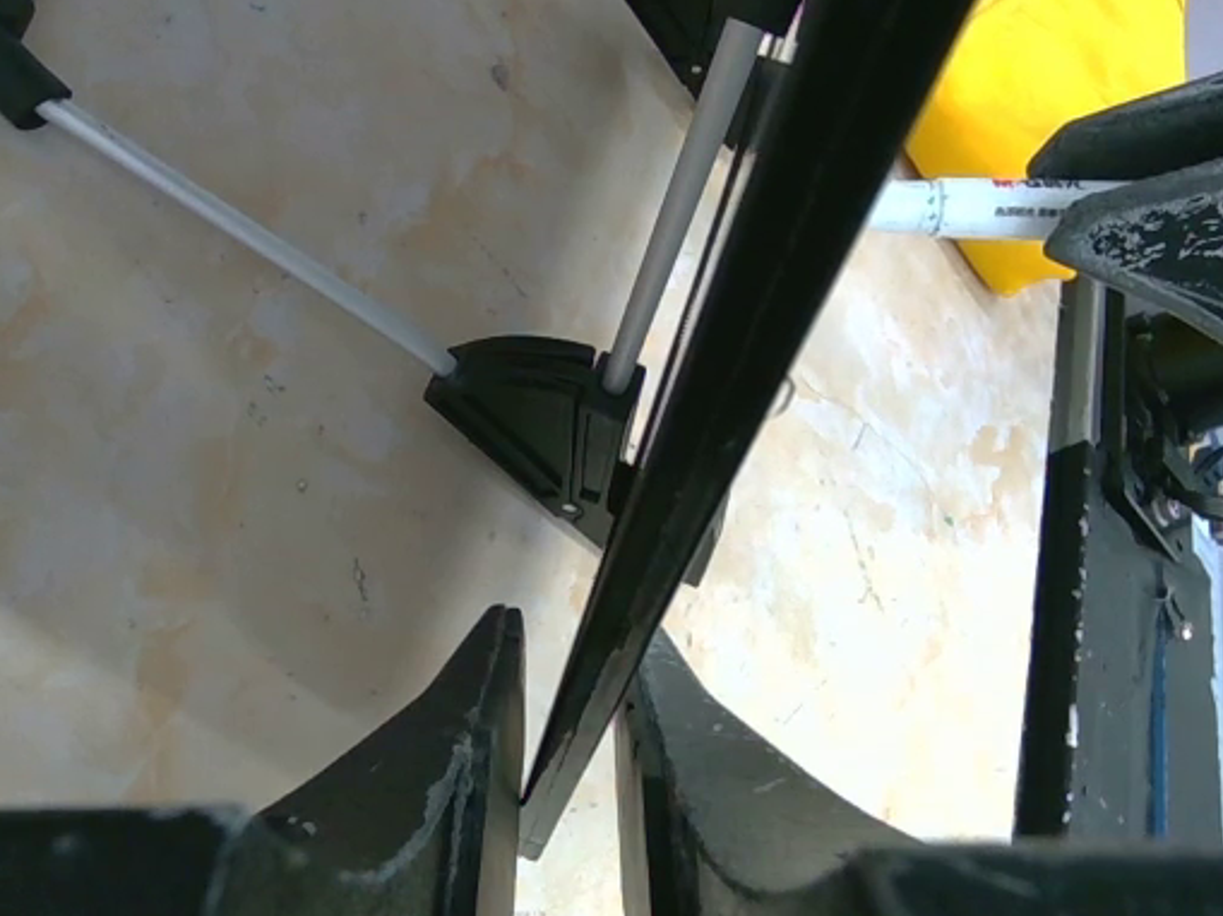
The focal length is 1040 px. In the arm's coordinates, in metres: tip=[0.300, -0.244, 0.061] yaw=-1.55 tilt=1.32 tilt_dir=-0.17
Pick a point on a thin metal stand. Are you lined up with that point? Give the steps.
Thin metal stand: pixel (301, 270)
Spot straight below the gripper: (393, 694)
Error right in the picture ~ -0.027 m
Error up in the picture ~ 0.079 m
Picture right, in the arm's axes = (cos(yaw), sin(yaw)) = (cos(-1.55), sin(-1.55)) = (0.021, -1.000)
Picture up, in the arm's axes = (-sin(yaw), cos(yaw)) = (1.000, 0.021)
Move = error right * picture right + error up * picture up = -0.027 * (0.021, -1.000) + 0.079 * (1.000, 0.021) = (0.078, 0.029) m
Target = tip + move = (0.300, -0.244) + (0.078, 0.029) = (0.378, -0.215) m
Distance to move = sqrt(0.078**2 + 0.029**2) = 0.083 m
Lined up (within 0.02 m)? 0.083 >= 0.02, so no
